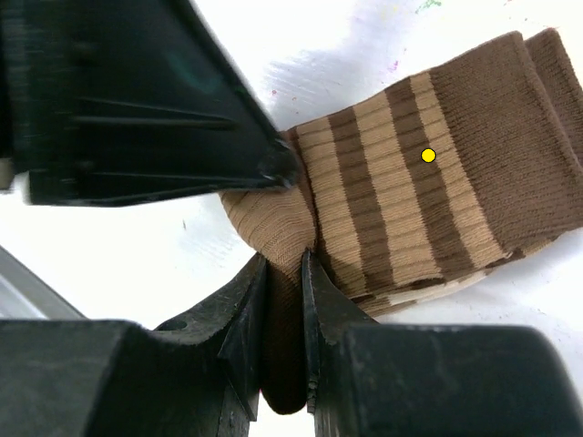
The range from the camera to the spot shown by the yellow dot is 5.1 inches.
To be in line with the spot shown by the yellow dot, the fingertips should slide 2.1 inches right.
